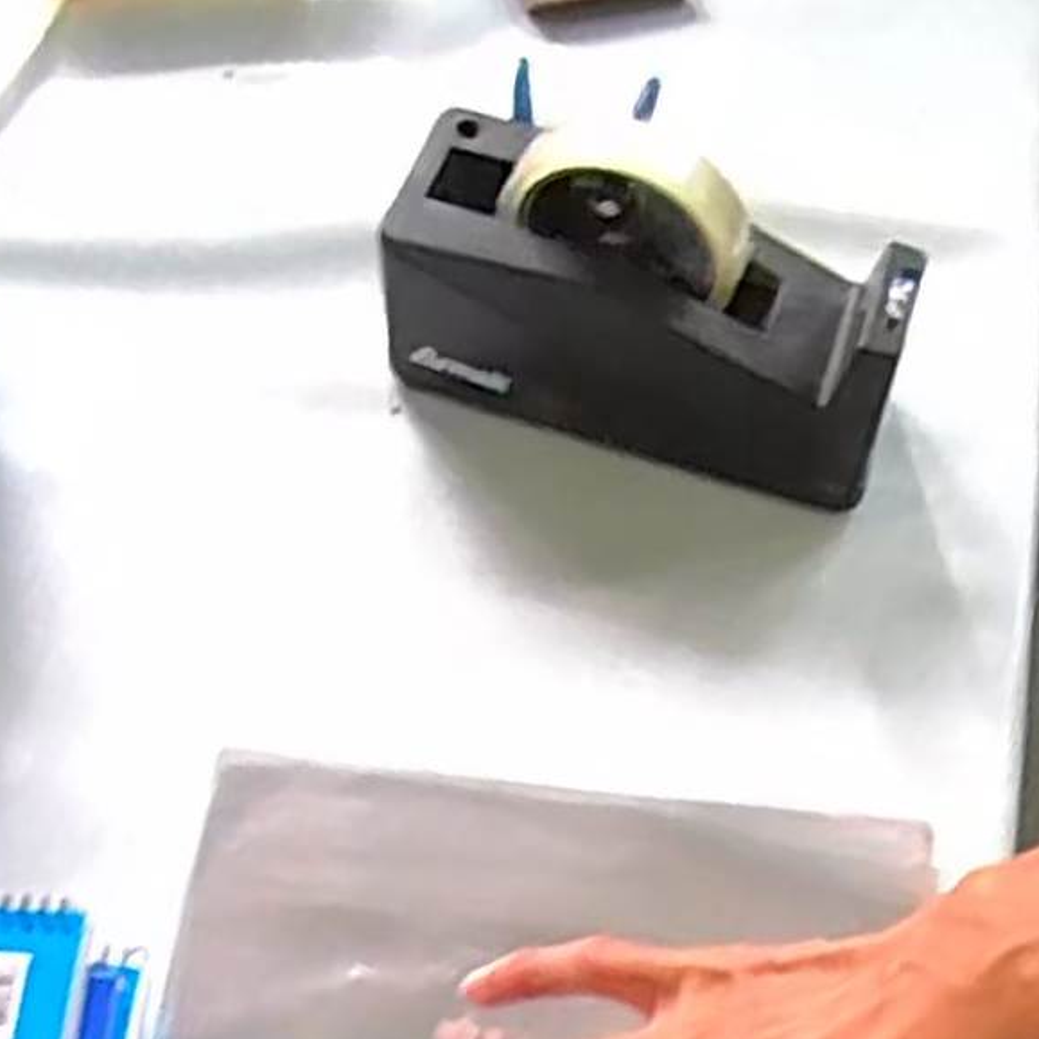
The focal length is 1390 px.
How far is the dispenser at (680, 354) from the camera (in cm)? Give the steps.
Endpoints: (381, 227), (894, 386)
Real size ~ 20.9 cm
Apparent size = sqrt((894 - 381)**2 + (386 - 227)**2) = 537 px
Distance from the camera = focal length * real size / apparent size = 1390 * 20.9 / 537 = 54.1 cm
